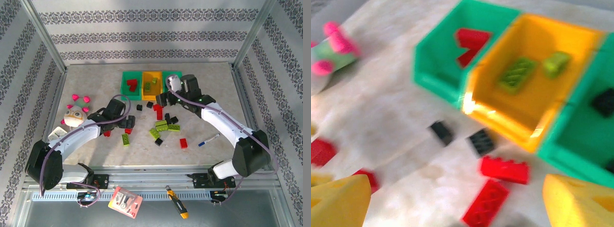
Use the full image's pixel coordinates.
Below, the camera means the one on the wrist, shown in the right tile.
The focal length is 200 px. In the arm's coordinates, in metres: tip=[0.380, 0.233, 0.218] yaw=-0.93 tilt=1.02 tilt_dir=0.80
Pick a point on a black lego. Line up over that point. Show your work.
Black lego: pixel (605, 101)
Spot straight below the gripper: (494, 213)
Gap right in the image ~ 0.167 m
Gap up in the image ~ 0.131 m
Image right, in the arm's axes = (cos(yaw), sin(yaw)) = (cos(-0.93), sin(-0.93)) = (0.598, -0.802)
Image up, in the arm's axes = (-sin(yaw), cos(yaw)) = (0.802, 0.598)
Move = gap right * image right + gap up * image up = 0.167 * (0.598, -0.802) + 0.131 * (0.802, 0.598) = (0.205, -0.056) m
Target = tip + move = (0.380, 0.233) + (0.205, -0.056) = (0.585, 0.177) m
Distance to move = sqrt(0.205**2 + (-0.056)**2) = 0.213 m
Lined up before moving (within 0.02 m)? 0.213 >= 0.02, so no
